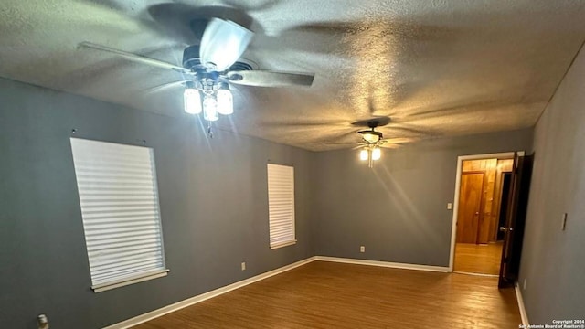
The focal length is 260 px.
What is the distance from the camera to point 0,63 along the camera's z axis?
176 centimetres

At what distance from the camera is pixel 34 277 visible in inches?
85.3

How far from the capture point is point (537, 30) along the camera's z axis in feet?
4.50

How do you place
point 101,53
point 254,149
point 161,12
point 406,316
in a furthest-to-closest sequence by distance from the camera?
point 254,149
point 406,316
point 101,53
point 161,12

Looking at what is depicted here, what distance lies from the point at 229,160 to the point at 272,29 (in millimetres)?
2748

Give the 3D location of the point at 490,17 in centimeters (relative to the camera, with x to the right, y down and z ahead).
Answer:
(97, -72, 127)

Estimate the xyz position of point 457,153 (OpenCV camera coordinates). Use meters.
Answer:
(2.87, -0.18, 4.50)

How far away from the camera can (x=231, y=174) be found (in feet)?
12.9

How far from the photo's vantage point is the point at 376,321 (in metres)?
2.94

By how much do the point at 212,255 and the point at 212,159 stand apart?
1344mm

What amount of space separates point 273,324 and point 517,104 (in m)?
3.54

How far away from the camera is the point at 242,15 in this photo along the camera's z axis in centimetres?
127

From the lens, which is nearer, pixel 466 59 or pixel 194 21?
pixel 194 21

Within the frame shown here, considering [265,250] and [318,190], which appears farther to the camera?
[318,190]

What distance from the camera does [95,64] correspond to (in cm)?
179

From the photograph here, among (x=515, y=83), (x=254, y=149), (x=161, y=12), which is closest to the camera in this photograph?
(x=161, y=12)

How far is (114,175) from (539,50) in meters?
3.65

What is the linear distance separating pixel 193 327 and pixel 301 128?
108 inches

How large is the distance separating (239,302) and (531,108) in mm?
4202

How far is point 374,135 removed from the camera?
3488 millimetres

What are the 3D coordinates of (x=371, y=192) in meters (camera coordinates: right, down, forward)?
(1.59, 0.56, 5.20)

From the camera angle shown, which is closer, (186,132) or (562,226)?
(562,226)

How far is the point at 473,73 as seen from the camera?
6.32 feet
